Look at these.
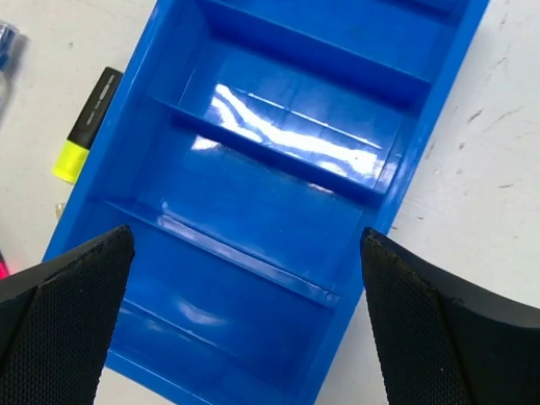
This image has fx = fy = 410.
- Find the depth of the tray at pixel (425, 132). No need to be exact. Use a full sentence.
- The estimated depth of the tray at pixel (425, 132) from the camera is 25 centimeters.
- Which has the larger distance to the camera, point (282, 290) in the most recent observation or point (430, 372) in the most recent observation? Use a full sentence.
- Of point (282, 290) in the most recent observation and point (430, 372) in the most recent observation, the one sitting further away is point (282, 290) in the most recent observation.
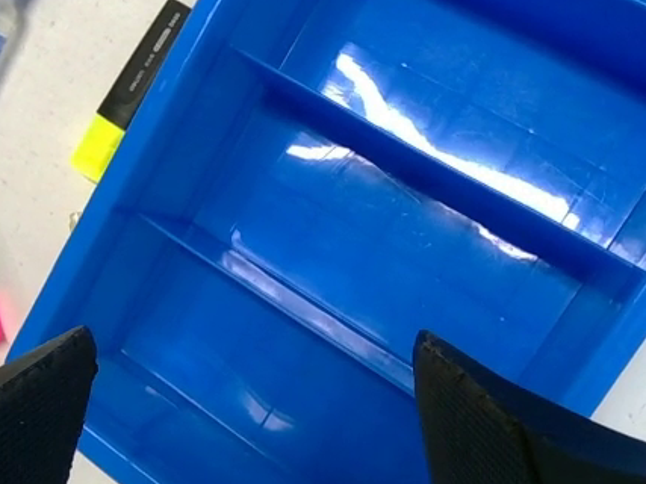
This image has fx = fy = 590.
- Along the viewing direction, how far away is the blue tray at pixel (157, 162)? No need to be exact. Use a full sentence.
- Relative to the camera, the blue tray at pixel (157, 162) sits at a depth of 25 centimeters.
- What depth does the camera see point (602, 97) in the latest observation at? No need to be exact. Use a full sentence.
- In camera coordinates, point (602, 97) in the latest observation has a depth of 28 centimeters.
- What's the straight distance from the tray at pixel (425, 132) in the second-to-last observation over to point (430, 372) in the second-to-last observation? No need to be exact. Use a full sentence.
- A straight line from the tray at pixel (425, 132) in the second-to-last observation to point (430, 372) in the second-to-last observation would be 18 centimeters long.
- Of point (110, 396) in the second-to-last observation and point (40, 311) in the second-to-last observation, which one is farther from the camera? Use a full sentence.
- From the camera's viewpoint, the farther of point (40, 311) in the second-to-last observation and point (110, 396) in the second-to-last observation is point (110, 396) in the second-to-last observation.
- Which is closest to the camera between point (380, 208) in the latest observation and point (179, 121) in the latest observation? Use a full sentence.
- Measured from the camera, the closer of point (380, 208) in the latest observation and point (179, 121) in the latest observation is point (179, 121) in the latest observation.
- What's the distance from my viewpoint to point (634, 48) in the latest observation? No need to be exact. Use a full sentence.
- The distance between the lens and point (634, 48) in the latest observation is 25 centimeters.
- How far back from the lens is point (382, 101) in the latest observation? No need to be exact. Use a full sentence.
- The depth of point (382, 101) in the latest observation is 30 centimeters.
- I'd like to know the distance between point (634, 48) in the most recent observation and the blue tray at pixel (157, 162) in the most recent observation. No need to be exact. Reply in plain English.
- Straight-line distance, point (634, 48) in the most recent observation to the blue tray at pixel (157, 162) in the most recent observation: 20 centimeters.
